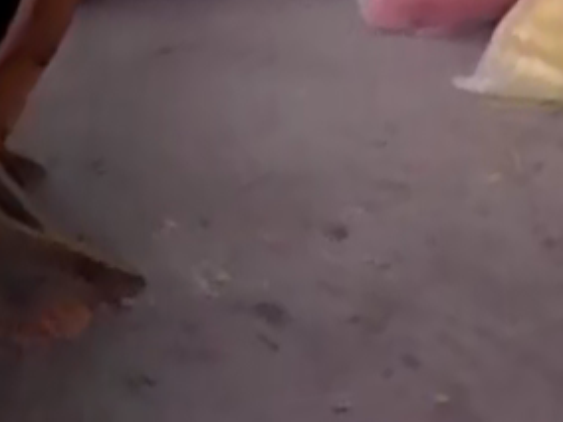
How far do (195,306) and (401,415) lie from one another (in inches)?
9.37

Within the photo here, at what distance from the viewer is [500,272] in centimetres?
134.7

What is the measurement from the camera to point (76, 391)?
1.274 metres

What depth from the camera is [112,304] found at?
1.333m

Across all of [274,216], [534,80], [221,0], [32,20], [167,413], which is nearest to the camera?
[32,20]

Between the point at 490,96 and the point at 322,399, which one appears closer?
the point at 322,399

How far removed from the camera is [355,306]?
1334mm

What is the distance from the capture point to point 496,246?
1363 millimetres

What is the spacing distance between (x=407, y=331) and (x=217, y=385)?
0.636 feet

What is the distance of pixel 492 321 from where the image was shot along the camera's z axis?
1321 mm

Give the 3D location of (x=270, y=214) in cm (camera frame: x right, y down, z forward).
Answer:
(-1.1, 0.4, 140.7)

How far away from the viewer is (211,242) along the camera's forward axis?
54.50 inches

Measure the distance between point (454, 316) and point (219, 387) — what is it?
0.246m

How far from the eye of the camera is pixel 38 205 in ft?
4.990

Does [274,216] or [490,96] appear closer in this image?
[274,216]

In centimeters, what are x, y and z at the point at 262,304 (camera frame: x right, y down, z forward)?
(-1.8, 9.3, 133.5)

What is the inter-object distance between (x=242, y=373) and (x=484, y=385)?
234 mm

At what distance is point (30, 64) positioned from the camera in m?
1.120

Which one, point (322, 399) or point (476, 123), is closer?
point (322, 399)

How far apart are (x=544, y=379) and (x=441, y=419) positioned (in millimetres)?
111

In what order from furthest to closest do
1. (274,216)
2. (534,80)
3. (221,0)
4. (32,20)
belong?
1. (221,0)
2. (534,80)
3. (274,216)
4. (32,20)

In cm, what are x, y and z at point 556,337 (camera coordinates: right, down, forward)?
(27.1, 12.6, 130.7)

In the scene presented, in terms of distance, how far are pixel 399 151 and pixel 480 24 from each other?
0.389 metres
